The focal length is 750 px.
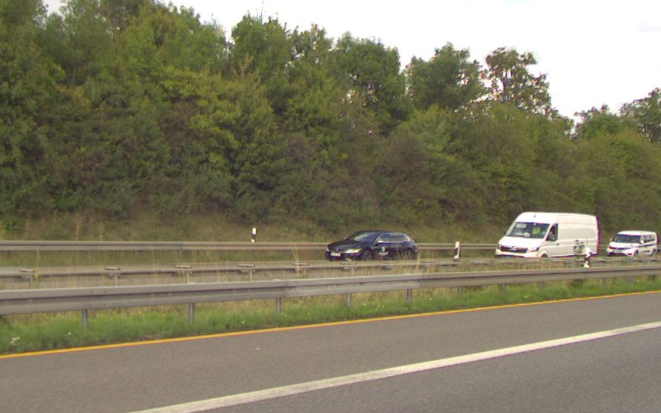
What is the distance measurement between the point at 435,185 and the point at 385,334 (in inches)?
1455

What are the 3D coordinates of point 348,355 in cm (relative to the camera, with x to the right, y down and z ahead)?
(20, 177, 929)

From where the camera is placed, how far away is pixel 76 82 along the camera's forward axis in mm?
33013

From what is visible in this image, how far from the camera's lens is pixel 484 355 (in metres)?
9.74

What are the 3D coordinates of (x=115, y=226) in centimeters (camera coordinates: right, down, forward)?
(-840, 76, 2851)

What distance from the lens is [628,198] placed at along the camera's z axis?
66.3 m

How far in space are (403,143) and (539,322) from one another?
103 feet

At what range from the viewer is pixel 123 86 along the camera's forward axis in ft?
107

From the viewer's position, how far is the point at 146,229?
96.4 ft

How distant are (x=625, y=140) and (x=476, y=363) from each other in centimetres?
7396

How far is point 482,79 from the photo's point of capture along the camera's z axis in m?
63.6

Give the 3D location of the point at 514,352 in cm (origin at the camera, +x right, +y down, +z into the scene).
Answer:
(234, 182, 1015)

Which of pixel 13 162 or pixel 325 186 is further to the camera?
pixel 325 186

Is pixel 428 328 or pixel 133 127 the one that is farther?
pixel 133 127

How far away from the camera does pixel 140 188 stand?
31.9 metres

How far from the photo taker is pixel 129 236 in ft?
93.3

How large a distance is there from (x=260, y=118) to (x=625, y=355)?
2674 centimetres

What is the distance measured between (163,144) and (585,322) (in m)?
22.5

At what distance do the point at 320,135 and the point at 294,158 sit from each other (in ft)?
7.37

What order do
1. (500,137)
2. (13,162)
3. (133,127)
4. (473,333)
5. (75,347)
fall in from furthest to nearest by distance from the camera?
1. (500,137)
2. (133,127)
3. (13,162)
4. (473,333)
5. (75,347)

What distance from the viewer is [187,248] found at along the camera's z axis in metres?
29.1

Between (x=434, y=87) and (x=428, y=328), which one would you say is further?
(x=434, y=87)

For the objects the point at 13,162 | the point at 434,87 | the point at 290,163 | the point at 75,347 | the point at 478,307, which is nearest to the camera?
the point at 75,347
